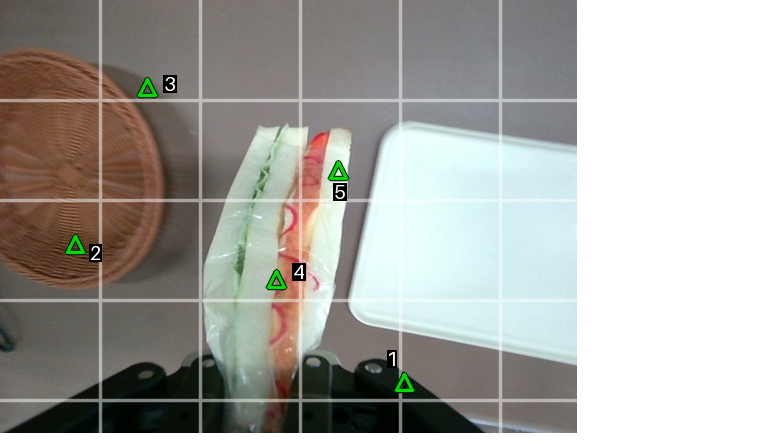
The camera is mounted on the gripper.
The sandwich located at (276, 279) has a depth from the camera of 4.5 in.
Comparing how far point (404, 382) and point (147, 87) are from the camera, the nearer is point (404, 382).
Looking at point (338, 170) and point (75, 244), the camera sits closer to point (338, 170).
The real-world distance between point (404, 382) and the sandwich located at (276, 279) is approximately 2.0 in.
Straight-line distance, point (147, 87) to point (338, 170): 15.2 in.
